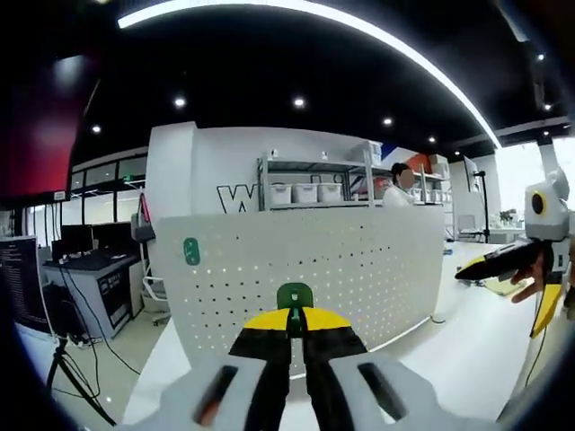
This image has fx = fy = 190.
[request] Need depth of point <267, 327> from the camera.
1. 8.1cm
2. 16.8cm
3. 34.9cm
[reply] 1
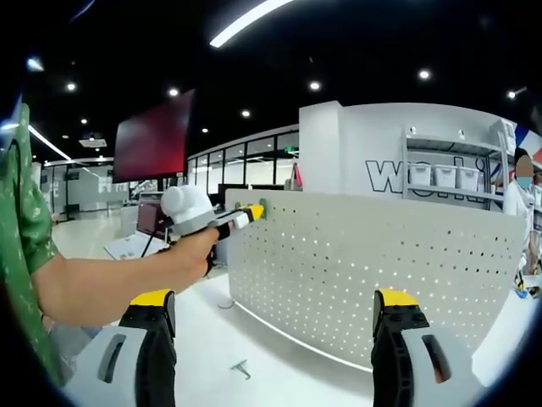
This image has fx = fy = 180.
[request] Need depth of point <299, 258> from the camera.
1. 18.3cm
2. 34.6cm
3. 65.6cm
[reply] 2
